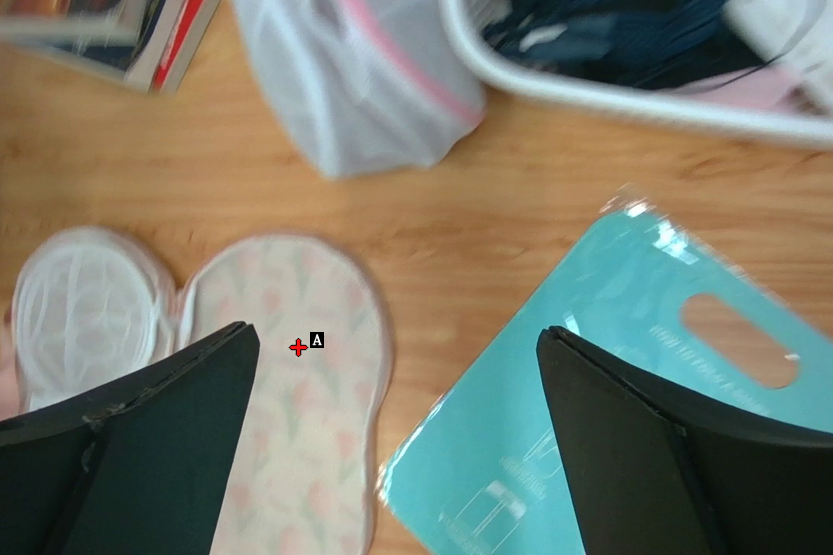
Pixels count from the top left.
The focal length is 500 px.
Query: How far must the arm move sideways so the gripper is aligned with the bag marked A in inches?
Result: left by 3.3 inches
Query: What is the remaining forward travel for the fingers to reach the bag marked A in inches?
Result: 5.5 inches
